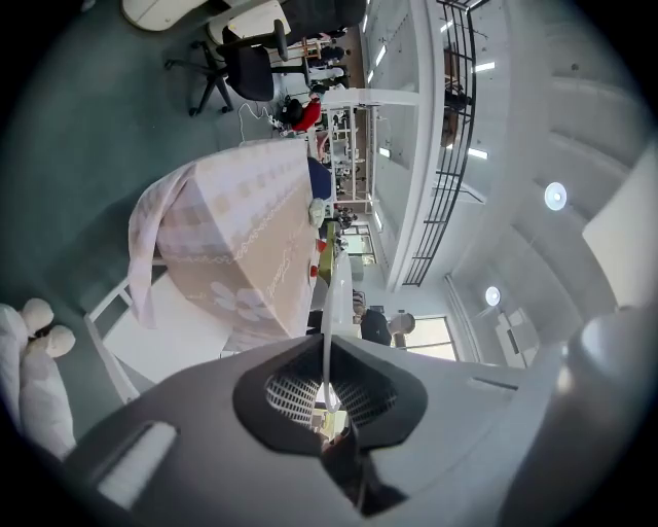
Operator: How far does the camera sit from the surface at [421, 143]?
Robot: 2189mm
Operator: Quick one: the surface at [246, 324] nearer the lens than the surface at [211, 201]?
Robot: nope
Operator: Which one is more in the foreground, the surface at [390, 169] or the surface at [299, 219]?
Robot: the surface at [299, 219]
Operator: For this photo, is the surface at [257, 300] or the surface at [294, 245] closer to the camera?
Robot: the surface at [257, 300]
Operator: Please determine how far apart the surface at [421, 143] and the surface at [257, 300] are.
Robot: 3389mm
